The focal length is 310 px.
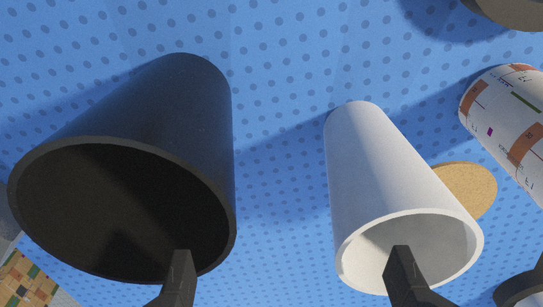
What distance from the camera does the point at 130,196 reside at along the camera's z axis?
178mm

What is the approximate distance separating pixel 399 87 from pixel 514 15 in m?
0.07

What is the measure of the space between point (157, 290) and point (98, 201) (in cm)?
24.9

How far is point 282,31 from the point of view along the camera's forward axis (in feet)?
0.63

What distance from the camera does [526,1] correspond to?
0.16 meters

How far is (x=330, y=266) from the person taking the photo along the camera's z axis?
1.118 feet

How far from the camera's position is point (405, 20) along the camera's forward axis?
0.621ft

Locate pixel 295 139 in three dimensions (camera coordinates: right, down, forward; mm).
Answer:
(18, -11, 241)

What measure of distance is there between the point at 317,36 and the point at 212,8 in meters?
0.07

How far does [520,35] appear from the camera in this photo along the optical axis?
19.5 cm

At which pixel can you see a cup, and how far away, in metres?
(385, 191), 0.139 metres

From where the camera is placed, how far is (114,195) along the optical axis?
0.17 m

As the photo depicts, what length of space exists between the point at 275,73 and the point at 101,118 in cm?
12.3

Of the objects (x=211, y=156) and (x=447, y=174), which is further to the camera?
(x=447, y=174)

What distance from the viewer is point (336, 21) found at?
0.620 ft

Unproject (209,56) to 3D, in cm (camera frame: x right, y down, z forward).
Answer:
(-4.0, -6.2, 20.1)

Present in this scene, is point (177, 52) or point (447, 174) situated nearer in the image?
point (177, 52)

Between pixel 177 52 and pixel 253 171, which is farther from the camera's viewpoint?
pixel 253 171
